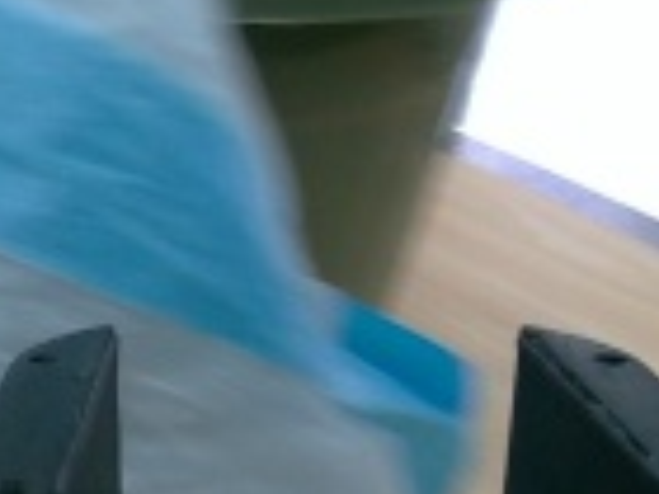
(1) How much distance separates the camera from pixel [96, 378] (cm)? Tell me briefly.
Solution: About 9 cm from the camera.
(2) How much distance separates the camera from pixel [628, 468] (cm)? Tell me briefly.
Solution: About 8 cm from the camera.
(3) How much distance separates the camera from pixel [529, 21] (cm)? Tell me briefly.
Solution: About 199 cm from the camera.
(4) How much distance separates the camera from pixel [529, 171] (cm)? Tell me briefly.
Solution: About 206 cm from the camera.
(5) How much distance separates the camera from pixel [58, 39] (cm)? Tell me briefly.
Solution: About 15 cm from the camera.
